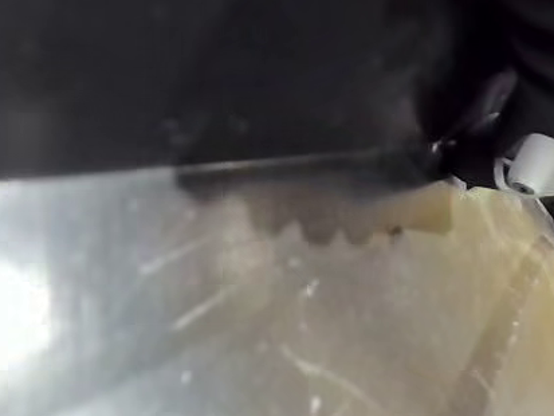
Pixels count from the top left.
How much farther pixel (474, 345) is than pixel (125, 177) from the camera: 3.8 centimetres.
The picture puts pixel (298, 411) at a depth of 6.6 centimetres.
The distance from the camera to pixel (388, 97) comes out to 8.9 centimetres.
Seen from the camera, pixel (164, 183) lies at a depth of 6.7 centimetres.
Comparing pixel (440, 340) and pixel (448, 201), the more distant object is pixel (448, 201).
